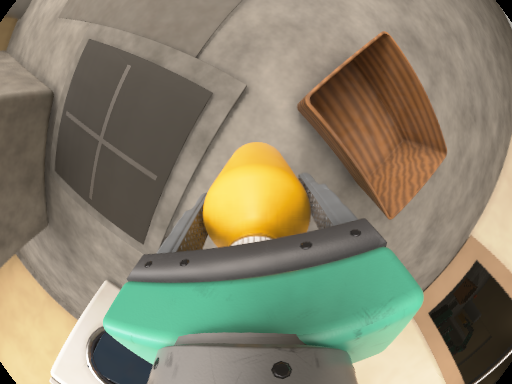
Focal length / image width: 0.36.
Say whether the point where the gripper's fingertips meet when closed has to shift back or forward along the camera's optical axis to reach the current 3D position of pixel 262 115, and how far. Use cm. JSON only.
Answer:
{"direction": "forward", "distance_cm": 35.7}

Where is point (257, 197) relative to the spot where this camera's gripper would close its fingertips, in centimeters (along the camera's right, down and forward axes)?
(0.1, 0.2, -6.7)

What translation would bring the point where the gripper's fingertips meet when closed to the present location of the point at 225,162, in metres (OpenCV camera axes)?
(-0.101, -0.099, 0.415)

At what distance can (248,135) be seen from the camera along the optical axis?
56.7 centimetres

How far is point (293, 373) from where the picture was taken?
2.3 centimetres

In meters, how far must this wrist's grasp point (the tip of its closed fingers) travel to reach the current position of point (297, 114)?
0.450

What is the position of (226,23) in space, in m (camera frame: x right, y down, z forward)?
(-0.095, -0.545, 0.418)

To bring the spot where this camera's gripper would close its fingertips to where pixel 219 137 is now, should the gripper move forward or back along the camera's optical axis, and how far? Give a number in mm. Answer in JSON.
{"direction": "forward", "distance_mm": 383}

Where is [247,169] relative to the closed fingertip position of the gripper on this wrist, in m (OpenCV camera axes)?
(-0.006, -0.018, -0.057)

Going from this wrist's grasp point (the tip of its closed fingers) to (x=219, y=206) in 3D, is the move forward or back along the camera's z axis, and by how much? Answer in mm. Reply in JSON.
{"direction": "back", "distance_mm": 60}

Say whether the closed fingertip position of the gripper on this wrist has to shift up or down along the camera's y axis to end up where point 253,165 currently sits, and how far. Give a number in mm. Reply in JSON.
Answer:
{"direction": "up", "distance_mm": 21}

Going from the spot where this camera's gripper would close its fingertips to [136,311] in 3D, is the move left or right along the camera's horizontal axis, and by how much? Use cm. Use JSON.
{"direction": "left", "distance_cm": 4.2}

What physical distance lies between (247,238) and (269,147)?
6.53 inches

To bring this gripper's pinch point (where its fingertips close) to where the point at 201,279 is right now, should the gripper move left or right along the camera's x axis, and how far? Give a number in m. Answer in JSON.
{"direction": "left", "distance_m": 0.020}

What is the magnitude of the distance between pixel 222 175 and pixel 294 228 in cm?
6.5

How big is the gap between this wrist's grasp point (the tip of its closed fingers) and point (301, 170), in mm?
457

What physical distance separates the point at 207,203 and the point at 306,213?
2.93 inches

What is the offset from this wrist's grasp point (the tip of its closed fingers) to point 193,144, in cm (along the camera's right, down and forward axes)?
(-20.1, -15.5, 37.4)

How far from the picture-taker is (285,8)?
0.391 meters

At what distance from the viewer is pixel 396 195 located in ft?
1.506
